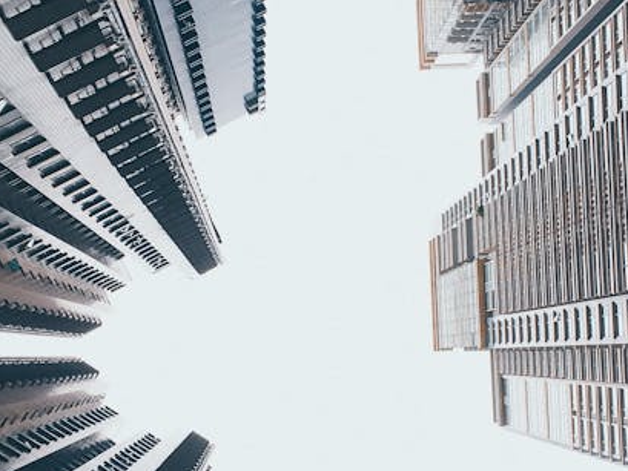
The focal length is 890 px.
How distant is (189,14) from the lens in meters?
81.3

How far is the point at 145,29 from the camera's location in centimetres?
6874

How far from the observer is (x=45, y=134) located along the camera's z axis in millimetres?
58707

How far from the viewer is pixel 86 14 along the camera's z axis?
47.1 metres

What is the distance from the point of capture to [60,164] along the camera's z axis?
67.9 meters
